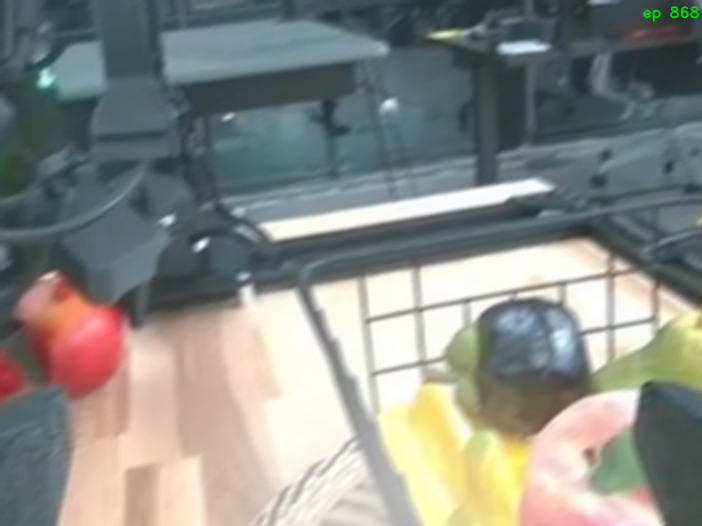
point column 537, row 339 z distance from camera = 0.34 m
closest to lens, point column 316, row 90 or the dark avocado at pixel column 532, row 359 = the dark avocado at pixel column 532, row 359
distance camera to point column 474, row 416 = 0.35 m
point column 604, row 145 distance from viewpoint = 3.44 m
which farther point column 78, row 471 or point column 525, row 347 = point column 78, row 471
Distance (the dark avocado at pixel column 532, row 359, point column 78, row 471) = 0.27 m
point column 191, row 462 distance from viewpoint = 0.44 m
